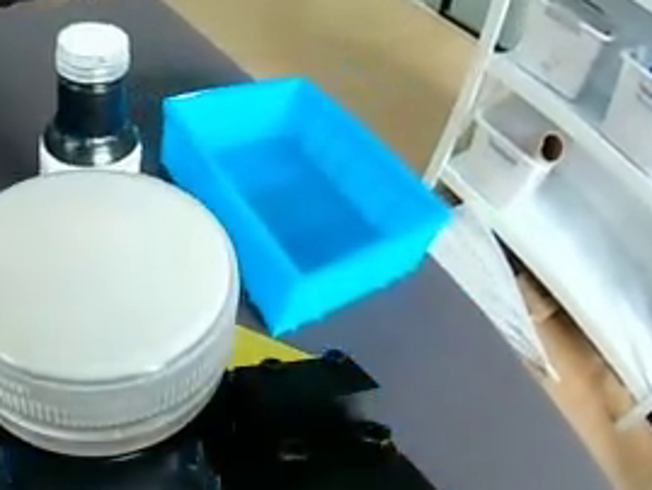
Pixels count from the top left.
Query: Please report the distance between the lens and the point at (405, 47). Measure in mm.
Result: 2825
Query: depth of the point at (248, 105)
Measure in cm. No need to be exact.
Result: 49
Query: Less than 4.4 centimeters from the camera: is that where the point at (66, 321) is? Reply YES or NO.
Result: NO
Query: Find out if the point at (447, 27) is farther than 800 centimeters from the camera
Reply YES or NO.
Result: NO
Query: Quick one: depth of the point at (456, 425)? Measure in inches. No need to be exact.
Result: 15
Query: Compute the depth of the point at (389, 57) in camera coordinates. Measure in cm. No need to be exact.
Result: 266
